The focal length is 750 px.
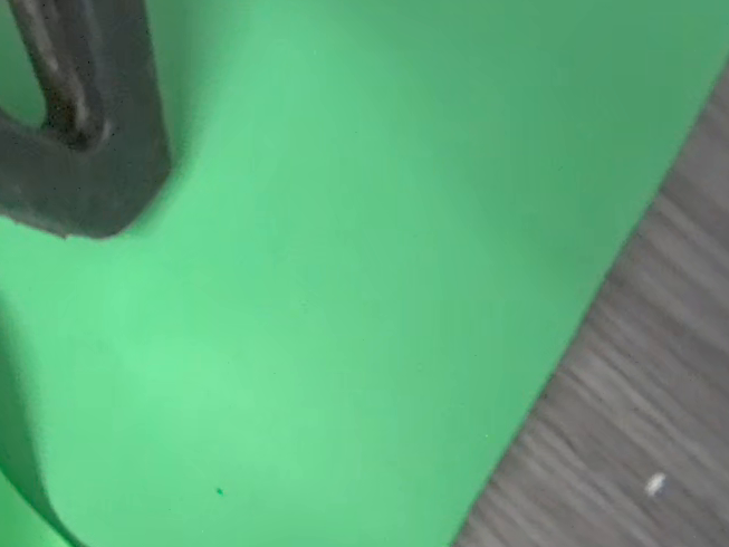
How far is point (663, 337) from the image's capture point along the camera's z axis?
120 mm

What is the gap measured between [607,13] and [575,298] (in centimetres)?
4.1

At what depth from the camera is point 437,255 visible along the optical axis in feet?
0.379

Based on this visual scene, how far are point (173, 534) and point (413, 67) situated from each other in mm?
73

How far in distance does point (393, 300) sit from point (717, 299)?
0.138 ft

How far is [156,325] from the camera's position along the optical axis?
0.346ft

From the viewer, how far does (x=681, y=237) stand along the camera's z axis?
0.124m

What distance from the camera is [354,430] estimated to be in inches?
4.21

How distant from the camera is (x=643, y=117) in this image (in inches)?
4.99

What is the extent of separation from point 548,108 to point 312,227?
37 mm

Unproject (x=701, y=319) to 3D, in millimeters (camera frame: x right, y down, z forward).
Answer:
(42, 7, 121)

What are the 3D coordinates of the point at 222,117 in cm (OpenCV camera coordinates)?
(-2.2, -2.2, 11.5)

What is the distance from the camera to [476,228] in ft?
0.385

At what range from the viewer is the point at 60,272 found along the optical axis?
0.105 m

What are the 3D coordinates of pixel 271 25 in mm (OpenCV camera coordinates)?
(-15, -36, 120)

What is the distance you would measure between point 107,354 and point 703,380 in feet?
0.261

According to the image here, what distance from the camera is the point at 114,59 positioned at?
3.40 inches

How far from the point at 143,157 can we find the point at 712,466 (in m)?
0.083
